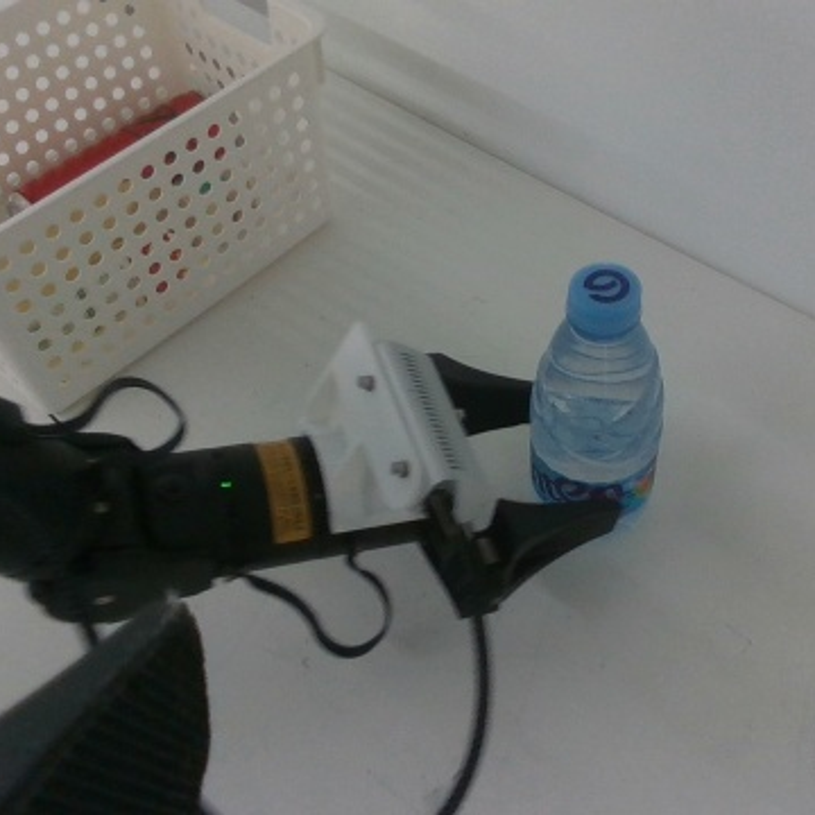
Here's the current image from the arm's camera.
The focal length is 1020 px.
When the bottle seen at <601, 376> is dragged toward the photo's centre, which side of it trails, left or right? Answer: right
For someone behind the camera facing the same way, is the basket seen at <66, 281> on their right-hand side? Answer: no
